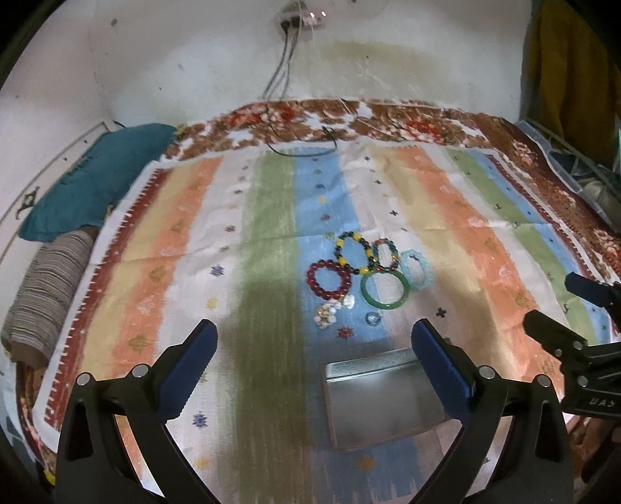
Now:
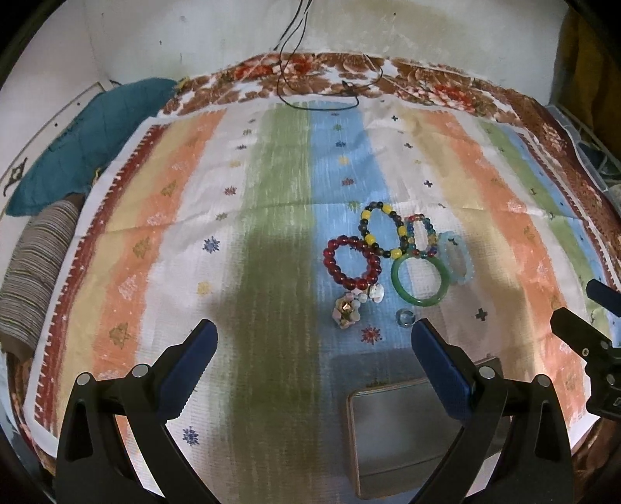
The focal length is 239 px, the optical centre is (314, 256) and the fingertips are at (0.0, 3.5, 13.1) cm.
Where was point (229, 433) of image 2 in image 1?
[232, 414]
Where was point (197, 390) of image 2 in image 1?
[207, 380]
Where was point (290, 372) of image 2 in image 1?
[281, 362]
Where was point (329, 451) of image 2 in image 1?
[315, 426]
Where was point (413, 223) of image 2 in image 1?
[378, 246]
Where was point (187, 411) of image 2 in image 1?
[197, 400]
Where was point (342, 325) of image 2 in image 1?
[321, 325]
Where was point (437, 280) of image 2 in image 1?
[400, 288]
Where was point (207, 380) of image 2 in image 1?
[215, 370]
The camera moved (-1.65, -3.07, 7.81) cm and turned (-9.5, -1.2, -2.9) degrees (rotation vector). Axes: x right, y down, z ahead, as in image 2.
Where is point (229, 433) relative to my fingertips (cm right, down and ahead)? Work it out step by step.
In image 1: (232, 414)
Lens distortion: too large to triangulate
Depth by eye ~ 17.2 cm
Right of the camera ~ -8.3 cm
Down from the camera ~ 17.1 cm
Offset = (right, down, depth) - fingertips = (-8.3, 17.1, 17.2) - (0.0, 3.5, 13.1) = (-8.3, 13.6, 4.1) cm
Between the fingers? no
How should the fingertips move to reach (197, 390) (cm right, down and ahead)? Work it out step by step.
In image 1: (207, 380)
Lens distortion: too large to triangulate
Depth by eye ~ 19.4 cm
Right of the camera ~ -12.0 cm
Down from the camera ~ 13.8 cm
Offset = (right, down, depth) - fingertips = (-12.0, 13.8, 19.4) - (0.0, 3.5, 13.1) = (-12.0, 10.3, 6.3) cm
Between the fingers? no
